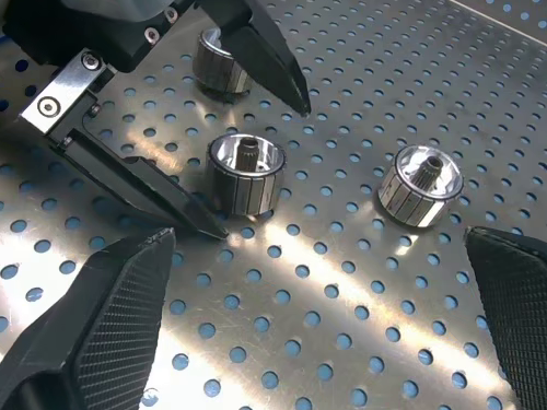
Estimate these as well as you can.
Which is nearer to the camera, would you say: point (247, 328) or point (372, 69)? point (247, 328)
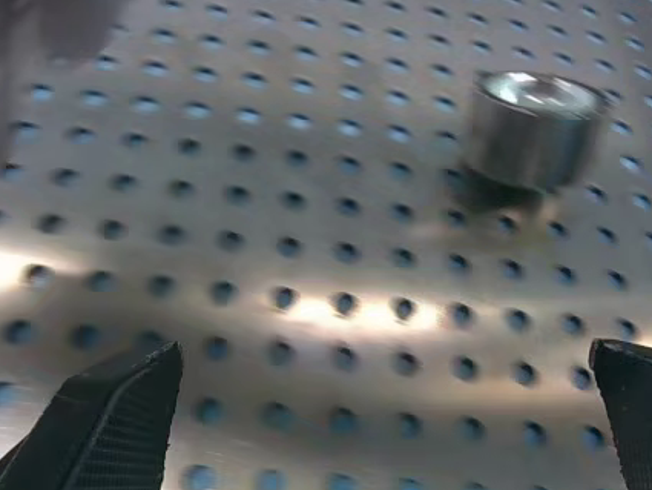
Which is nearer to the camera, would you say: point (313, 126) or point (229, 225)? point (229, 225)
